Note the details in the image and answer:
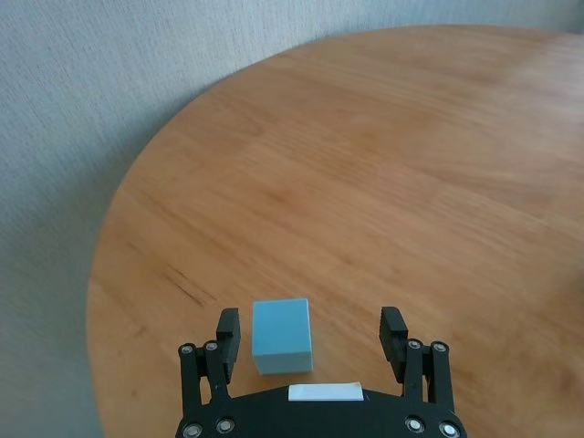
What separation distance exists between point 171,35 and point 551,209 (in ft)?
1.246

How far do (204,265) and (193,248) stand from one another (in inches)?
0.72

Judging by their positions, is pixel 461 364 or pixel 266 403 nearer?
pixel 266 403

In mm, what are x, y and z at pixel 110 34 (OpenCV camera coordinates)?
(-168, -179, 337)

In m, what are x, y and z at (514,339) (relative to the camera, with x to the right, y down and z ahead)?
(0.127, 0.066, 0.199)

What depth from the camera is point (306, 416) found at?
99 mm

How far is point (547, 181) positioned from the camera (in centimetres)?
27.3

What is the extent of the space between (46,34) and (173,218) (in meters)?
0.201

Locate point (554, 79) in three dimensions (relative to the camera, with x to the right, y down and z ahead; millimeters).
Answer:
(271, -145, 360)

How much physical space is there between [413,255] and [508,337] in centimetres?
7.2

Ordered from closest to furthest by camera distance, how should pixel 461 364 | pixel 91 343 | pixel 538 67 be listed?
pixel 461 364
pixel 91 343
pixel 538 67

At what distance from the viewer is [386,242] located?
25.1cm

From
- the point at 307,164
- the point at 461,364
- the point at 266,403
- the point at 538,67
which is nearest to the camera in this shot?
the point at 266,403

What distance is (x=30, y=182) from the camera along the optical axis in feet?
1.218

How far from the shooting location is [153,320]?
228mm

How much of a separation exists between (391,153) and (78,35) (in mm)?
302

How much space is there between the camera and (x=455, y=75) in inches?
15.12

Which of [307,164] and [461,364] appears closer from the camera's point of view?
[461,364]

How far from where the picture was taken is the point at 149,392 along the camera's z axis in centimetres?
19.9

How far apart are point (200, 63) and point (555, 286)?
0.392 meters

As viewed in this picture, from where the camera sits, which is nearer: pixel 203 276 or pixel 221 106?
pixel 203 276

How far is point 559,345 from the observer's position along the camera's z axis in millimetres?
195

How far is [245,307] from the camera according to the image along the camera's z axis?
0.749 feet
